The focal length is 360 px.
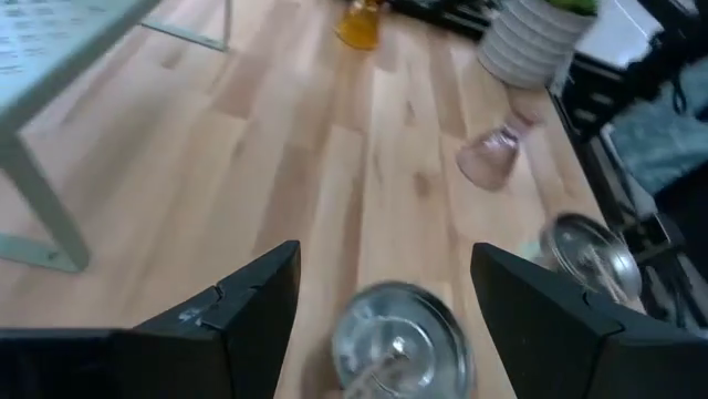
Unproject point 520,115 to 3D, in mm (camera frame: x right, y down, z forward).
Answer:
(177, -94, 385)

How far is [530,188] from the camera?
44.9 cm

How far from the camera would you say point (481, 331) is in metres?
0.31

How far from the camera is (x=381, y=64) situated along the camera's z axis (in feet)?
1.71

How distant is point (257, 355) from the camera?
0.07m

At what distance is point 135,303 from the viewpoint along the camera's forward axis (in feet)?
0.80

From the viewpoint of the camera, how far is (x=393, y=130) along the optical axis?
439mm

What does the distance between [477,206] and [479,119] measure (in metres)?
0.17

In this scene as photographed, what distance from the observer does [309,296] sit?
28.3 cm

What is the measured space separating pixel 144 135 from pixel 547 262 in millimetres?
359

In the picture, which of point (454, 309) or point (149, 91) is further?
point (149, 91)

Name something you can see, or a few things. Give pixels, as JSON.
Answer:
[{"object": "tin", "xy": [398, 334]}]

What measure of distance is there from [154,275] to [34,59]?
0.493 feet

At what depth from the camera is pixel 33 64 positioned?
16.6 centimetres

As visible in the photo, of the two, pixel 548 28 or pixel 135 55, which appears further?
pixel 548 28

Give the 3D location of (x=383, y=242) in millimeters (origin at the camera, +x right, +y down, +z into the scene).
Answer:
(25, 37, 335)

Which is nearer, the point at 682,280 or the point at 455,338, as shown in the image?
the point at 455,338

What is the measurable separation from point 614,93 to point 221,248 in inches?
31.79
